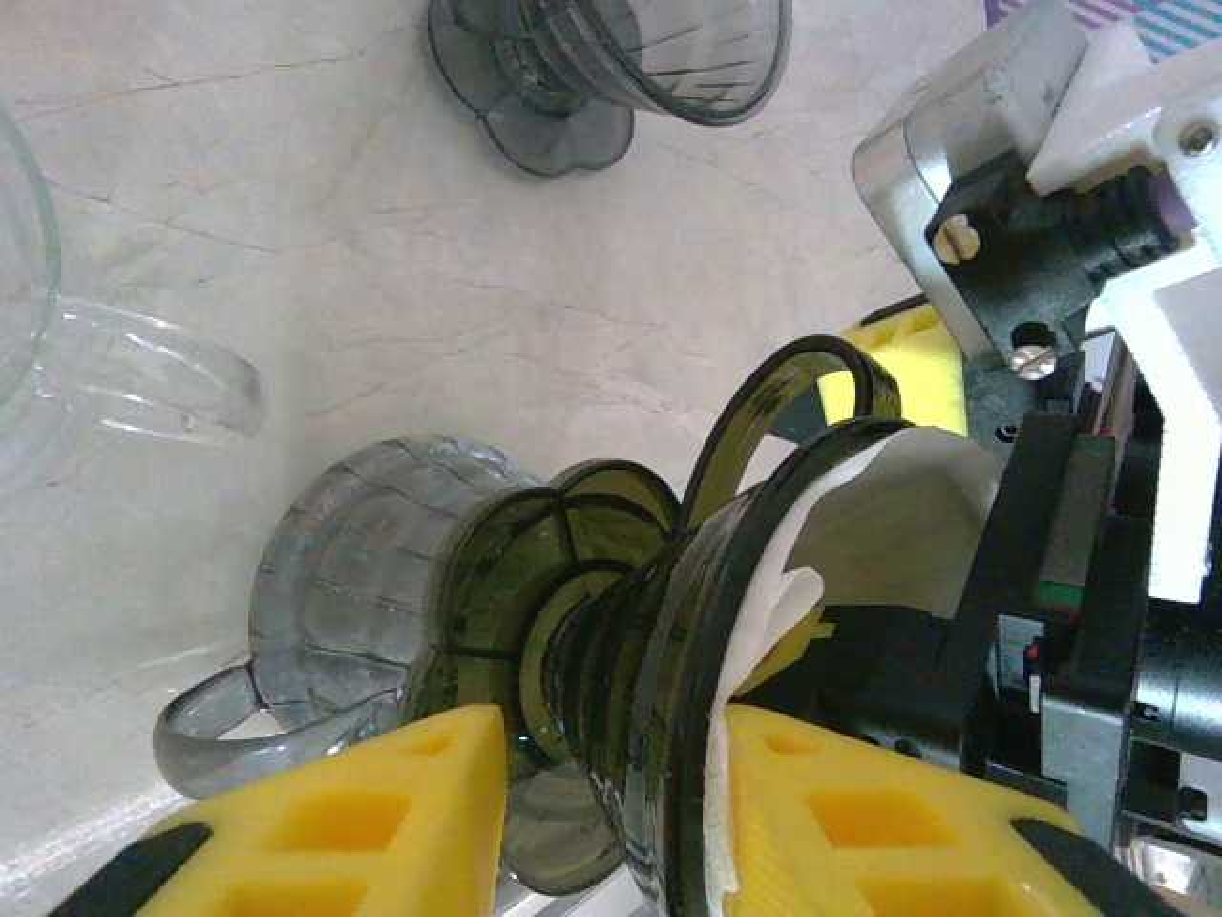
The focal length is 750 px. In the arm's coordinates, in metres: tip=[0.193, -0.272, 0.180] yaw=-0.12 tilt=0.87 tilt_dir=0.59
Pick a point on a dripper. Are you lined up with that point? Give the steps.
Dripper: pixel (596, 575)
Going straight down, the gripper lands at: (245, 622)
Offset right in the image ≈ 0.054 m
Offset up in the image ≈ 0.014 m
Image right, in the arm's axes = (cos(yaw), sin(yaw)) = (cos(-0.12), sin(-0.12)) = (0.993, -0.120)
Image up, in the arm's axes = (-sin(yaw), cos(yaw)) = (0.120, 0.993)
Move = offset right × image right + offset up × image up = 0.054 × (0.993, -0.120) + 0.014 × (0.120, 0.993) = (0.055, 0.007) m
Goal = tip + move = (0.193, -0.272) + (0.055, 0.007) = (0.248, -0.265) m
Distance to move = √(0.055² + 0.007²) = 0.055 m
Lined up (within 0.02 m)? 0.055 ≥ 0.02, so no
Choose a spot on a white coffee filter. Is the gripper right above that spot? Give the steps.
White coffee filter: pixel (898, 518)
Going straight down, the gripper lands at: (245, 622)
Offset right in the image ≈ 0.070 m
Offset up in the image ≈ 0.027 m
Image right, in the arm's axes = (cos(yaw), sin(yaw)) = (cos(-0.12), sin(-0.12)) = (0.993, -0.120)
Image up, in the arm's axes = (-sin(yaw), cos(yaw)) = (0.120, 0.993)
Move = offset right × image right + offset up × image up = 0.070 × (0.993, -0.120) + 0.027 × (0.120, 0.993) = (0.073, 0.018) m
Goal = tip + move = (0.193, -0.272) + (0.073, 0.018) = (0.266, -0.254) m
Distance to move = √(0.073² + 0.018²) = 0.075 m
Lined up (within 0.02 m)? 0.075 ≥ 0.02, so no
